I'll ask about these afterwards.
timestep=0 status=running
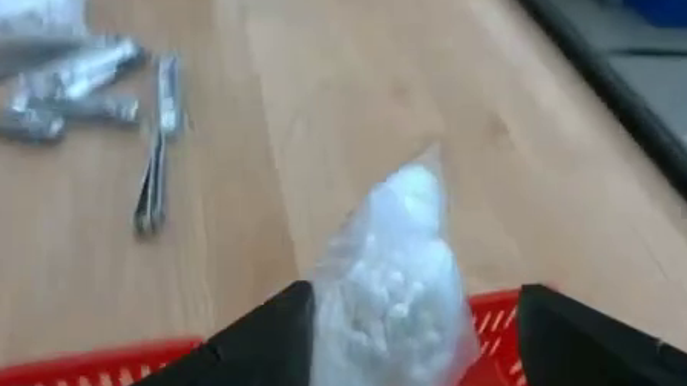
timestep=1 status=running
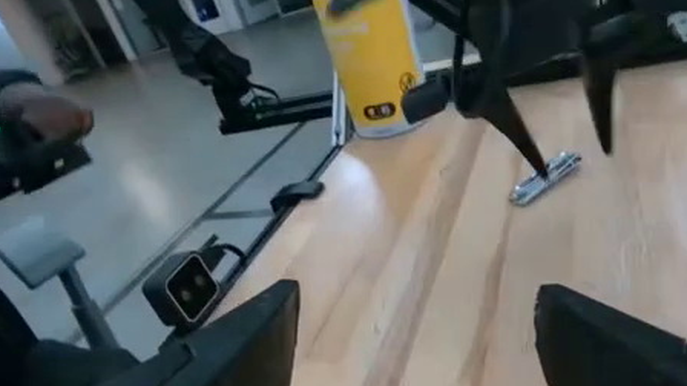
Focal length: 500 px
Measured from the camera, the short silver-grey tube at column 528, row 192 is 16.2 inches away.
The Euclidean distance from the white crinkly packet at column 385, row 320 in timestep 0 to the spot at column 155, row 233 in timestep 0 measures 7.8 inches.
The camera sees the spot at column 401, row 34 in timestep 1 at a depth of 22.6 inches.
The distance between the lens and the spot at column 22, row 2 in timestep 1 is 196.6 inches.
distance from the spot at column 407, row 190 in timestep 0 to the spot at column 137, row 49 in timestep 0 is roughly 12.3 inches
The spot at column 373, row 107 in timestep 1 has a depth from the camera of 23.9 inches.
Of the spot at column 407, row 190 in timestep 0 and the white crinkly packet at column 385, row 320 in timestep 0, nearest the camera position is the white crinkly packet at column 385, row 320 in timestep 0.
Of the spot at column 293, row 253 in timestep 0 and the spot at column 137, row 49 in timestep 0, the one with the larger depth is the spot at column 137, row 49 in timestep 0.
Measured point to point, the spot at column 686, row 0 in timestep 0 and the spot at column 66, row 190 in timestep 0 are 122.2 inches apart.
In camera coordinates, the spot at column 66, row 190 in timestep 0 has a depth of 11.5 inches.
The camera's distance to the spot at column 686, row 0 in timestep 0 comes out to 98.7 inches.
